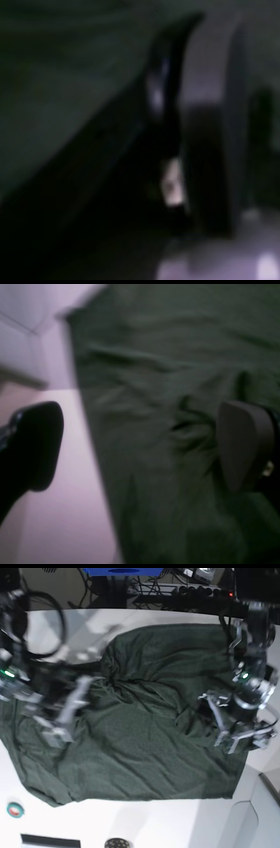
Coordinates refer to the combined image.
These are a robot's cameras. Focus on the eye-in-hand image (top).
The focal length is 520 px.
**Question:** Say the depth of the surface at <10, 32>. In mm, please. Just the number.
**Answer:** 296

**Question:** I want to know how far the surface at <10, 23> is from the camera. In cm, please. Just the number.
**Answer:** 29.6

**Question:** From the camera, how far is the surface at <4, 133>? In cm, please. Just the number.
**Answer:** 30.2

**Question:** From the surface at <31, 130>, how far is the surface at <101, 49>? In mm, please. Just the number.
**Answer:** 57

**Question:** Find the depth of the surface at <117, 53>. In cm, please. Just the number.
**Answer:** 26.7

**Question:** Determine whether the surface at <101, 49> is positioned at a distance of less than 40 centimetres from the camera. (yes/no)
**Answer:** yes

